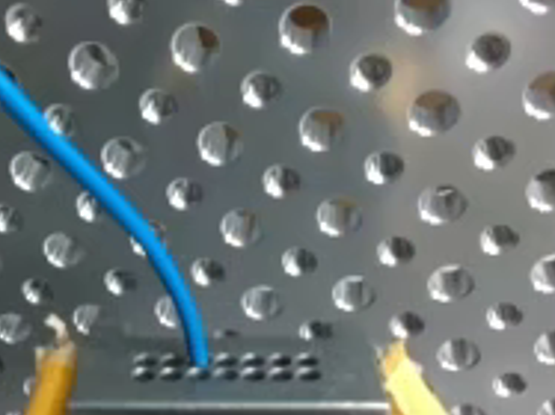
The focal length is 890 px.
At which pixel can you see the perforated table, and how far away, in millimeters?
[541, 99], 166 millimeters

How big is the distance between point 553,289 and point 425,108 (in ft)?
0.163

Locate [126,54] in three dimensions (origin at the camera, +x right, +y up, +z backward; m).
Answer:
(-0.028, 0.028, -0.164)

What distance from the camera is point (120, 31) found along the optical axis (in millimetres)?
162

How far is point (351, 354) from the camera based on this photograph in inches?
4.95

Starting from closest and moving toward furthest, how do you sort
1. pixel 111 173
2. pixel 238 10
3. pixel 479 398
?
pixel 238 10
pixel 111 173
pixel 479 398

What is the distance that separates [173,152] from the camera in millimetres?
175

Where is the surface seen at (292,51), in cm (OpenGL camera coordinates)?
(0.3, 2.8, -16.2)

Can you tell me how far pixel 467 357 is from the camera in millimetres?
202

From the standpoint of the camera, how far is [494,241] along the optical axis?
0.605 ft

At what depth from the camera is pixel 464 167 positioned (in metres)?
0.173

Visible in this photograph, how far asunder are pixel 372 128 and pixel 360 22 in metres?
0.021

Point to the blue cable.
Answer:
(25, 111)

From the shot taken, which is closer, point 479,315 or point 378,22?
point 378,22

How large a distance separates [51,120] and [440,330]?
0.307ft

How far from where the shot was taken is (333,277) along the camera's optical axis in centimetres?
19.0

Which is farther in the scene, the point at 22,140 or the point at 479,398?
the point at 479,398

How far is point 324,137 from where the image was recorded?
0.173m
